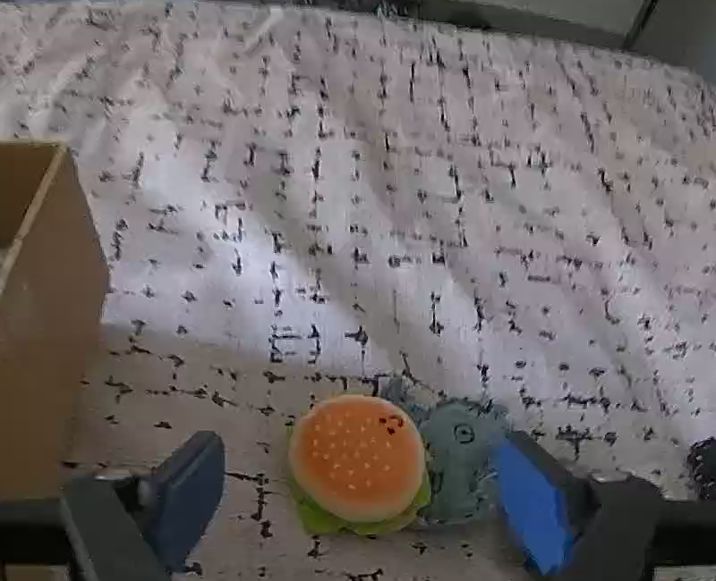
From where the camera sits, does the open brown cardboard box seen at [15, 314] lie nearer than the spot at [550, 6]? Answer: yep
Which sits in front relative to the camera, the small grey-blue plush toy seen at [463, 450] or the bed seen at [463, 224]? Answer: the small grey-blue plush toy
How far into the scene is the spot at [146, 300], counting from the camera? Answer: 0.321m
what depth is the round orange-and-green plush burger seen at [357, 466] at Answer: 0.247m
Need to know how much deeper the spot at [379, 11] is than the spot at [553, 131]. Answer: 0.865m
